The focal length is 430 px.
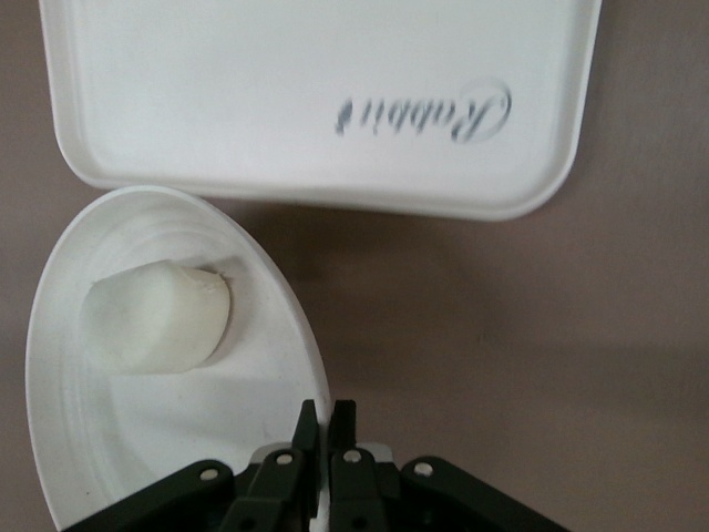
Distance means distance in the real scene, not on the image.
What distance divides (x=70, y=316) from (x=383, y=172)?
0.177m

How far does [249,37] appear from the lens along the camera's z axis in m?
0.226

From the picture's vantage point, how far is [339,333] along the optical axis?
249mm

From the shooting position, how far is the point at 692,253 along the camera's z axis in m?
0.189

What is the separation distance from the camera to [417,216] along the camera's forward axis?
0.727 ft

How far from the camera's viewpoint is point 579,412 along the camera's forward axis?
0.219m

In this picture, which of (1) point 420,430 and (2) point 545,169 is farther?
(1) point 420,430

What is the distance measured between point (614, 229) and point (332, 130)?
0.473ft

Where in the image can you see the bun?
(158, 315)

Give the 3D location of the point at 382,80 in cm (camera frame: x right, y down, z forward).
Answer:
(1.3, -9.2, 21.0)

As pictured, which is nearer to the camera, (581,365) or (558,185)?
(558,185)

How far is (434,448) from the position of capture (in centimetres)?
24.7

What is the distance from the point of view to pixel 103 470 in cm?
22.0

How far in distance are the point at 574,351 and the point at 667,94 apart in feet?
0.401

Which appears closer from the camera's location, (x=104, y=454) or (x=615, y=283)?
(x=615, y=283)

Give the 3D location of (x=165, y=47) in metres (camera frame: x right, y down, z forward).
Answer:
(-0.109, -0.126, 0.242)

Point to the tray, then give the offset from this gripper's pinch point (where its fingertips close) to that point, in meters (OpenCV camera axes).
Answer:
(320, 101), offset (-0.008, -0.146, 0.057)

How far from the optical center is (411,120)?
209 millimetres

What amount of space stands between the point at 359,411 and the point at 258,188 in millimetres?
143
